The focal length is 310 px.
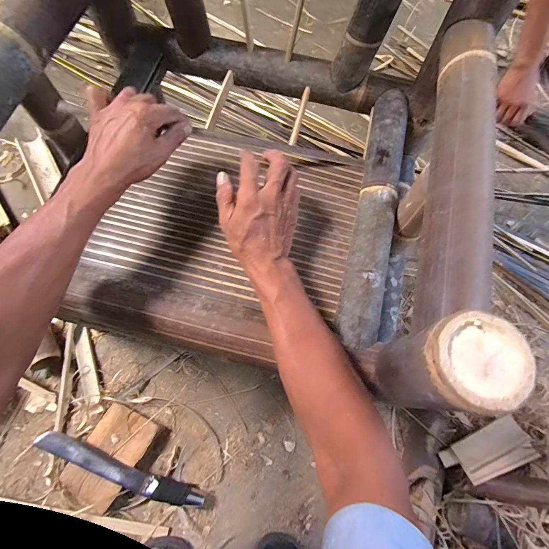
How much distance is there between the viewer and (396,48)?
1037 millimetres

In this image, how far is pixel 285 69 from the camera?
0.544 metres

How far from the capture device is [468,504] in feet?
1.836

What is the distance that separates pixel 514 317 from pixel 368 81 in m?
0.627

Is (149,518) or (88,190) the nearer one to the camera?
(88,190)

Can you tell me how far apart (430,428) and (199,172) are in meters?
0.650

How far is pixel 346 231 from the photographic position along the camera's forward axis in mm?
462

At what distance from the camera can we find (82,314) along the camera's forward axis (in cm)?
38.5

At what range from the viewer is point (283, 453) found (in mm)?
638

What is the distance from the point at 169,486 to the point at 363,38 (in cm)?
82.3

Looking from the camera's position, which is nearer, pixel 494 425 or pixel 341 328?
pixel 341 328

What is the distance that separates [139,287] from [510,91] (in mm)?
970

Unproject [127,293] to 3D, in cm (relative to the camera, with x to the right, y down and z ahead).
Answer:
(-18.8, 2.5, 39.6)

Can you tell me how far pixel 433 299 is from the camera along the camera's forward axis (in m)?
0.290

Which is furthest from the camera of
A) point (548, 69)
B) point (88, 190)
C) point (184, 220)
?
point (548, 69)

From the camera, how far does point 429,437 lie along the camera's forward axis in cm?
61.8

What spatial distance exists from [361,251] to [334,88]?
316mm

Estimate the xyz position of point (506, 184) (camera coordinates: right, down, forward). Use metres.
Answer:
(0.667, -0.258, 0.895)

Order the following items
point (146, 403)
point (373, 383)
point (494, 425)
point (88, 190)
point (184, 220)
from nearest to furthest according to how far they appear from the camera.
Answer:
1. point (88, 190)
2. point (373, 383)
3. point (184, 220)
4. point (494, 425)
5. point (146, 403)

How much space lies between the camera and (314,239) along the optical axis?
1.472 ft

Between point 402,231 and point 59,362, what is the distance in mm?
735

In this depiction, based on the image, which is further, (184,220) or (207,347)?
(184,220)

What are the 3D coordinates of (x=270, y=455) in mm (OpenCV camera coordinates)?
(-9, 371, 636)
